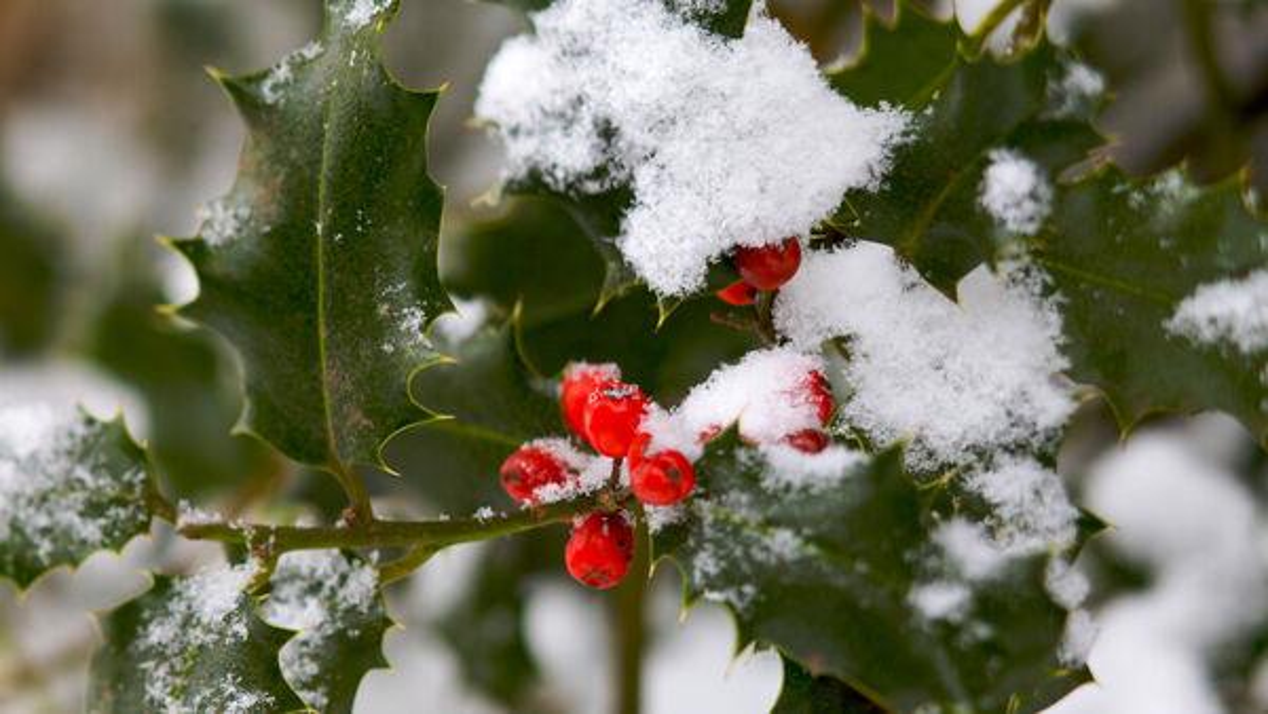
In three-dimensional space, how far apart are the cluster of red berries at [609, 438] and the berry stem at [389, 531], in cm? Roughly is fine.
3 centimetres
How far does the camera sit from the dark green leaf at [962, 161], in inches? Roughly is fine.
10 inches
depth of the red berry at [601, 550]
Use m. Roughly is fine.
0.25 metres
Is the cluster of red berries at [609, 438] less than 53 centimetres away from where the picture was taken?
yes
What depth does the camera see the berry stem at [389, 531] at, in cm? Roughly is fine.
26 centimetres
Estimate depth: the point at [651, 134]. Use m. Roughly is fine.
0.26 metres
